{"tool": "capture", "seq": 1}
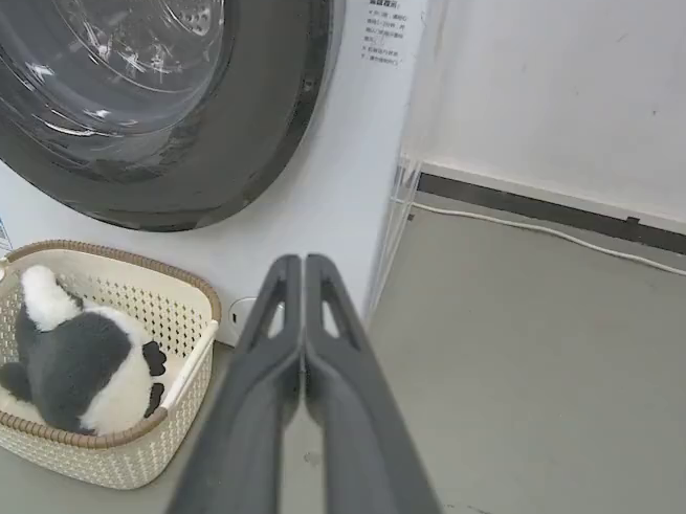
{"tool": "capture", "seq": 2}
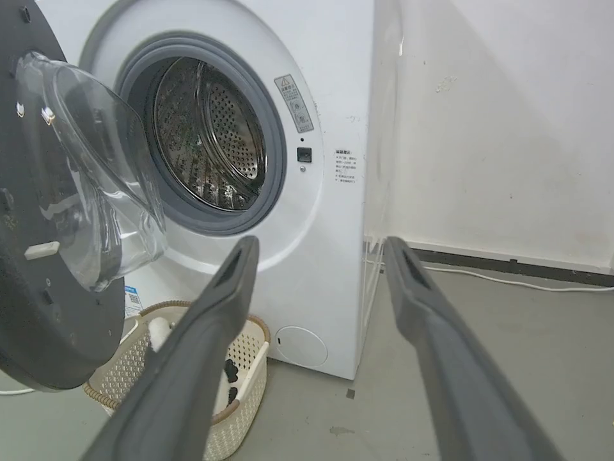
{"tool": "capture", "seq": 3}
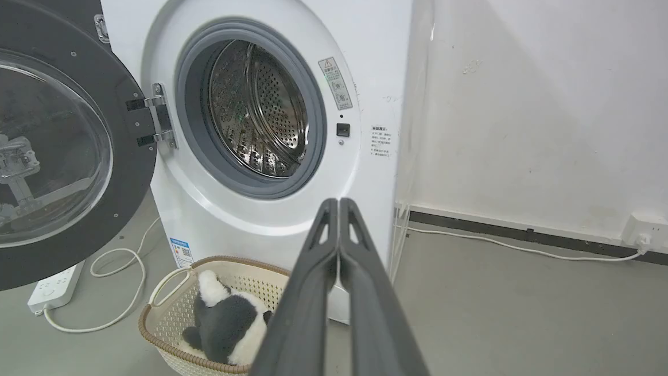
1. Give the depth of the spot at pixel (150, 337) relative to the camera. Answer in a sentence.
The distance between the lens and the spot at pixel (150, 337) is 483mm.
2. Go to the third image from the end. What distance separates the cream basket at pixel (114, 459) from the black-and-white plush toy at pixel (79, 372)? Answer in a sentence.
The real-world distance between the cream basket at pixel (114, 459) and the black-and-white plush toy at pixel (79, 372) is approximately 110mm.
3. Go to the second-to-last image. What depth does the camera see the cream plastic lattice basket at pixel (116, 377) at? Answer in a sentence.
The cream plastic lattice basket at pixel (116, 377) appears at a camera distance of 599mm.
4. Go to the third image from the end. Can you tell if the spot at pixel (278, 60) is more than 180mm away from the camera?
yes
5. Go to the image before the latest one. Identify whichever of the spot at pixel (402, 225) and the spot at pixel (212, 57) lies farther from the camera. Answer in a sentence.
Out of the spot at pixel (402, 225) and the spot at pixel (212, 57), the one further from the camera is the spot at pixel (402, 225).
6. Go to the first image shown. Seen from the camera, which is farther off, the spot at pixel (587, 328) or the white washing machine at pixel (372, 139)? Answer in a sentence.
Of the spot at pixel (587, 328) and the white washing machine at pixel (372, 139), the more remote from the camera is the spot at pixel (587, 328).
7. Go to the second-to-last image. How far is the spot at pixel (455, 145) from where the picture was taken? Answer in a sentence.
The picture puts the spot at pixel (455, 145) at a depth of 867mm.
